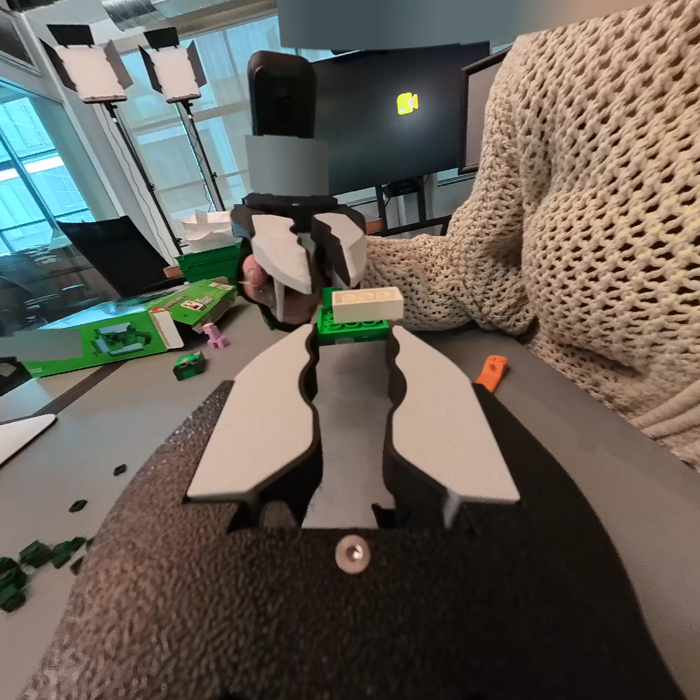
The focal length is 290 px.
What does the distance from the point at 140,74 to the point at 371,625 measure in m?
5.147

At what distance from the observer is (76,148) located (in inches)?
133.81

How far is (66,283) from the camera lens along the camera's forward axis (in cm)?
328.5

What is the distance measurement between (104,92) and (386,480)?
236.5cm

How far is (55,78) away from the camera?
3027 mm

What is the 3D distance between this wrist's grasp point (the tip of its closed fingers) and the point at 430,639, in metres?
0.115

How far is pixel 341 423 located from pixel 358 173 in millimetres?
2994

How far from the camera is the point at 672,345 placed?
0.134 meters

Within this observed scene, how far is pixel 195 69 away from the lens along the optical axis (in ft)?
5.642

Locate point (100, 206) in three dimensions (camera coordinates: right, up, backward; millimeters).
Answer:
(-3096, 1778, -3648)

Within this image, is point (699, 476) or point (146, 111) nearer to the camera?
point (699, 476)

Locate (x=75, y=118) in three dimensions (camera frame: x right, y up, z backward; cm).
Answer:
(-297.1, 250.9, -318.1)

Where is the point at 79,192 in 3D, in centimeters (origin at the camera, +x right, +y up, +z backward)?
(-335.8, 195.4, -364.8)

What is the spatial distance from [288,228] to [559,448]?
21.9 centimetres

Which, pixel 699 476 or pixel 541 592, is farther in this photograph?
pixel 699 476

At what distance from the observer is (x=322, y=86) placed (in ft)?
8.041

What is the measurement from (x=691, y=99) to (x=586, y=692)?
0.656 ft

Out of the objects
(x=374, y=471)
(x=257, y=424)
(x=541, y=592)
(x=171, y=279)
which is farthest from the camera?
(x=171, y=279)

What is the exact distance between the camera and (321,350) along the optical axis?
1.264 ft

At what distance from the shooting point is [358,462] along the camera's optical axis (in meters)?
0.208

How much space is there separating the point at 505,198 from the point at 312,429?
0.890ft

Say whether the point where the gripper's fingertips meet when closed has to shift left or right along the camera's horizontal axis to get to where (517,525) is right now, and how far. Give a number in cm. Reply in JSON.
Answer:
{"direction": "right", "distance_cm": 3.2}

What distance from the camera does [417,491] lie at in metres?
0.069

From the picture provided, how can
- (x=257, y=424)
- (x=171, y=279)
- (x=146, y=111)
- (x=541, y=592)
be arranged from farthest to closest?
(x=146, y=111), (x=171, y=279), (x=257, y=424), (x=541, y=592)

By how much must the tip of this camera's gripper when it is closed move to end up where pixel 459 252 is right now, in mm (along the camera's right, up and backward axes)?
(112, 91, -158)

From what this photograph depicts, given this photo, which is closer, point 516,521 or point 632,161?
point 516,521

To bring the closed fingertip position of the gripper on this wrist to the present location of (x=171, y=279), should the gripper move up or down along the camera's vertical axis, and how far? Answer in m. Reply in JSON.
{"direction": "up", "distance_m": 0.248}
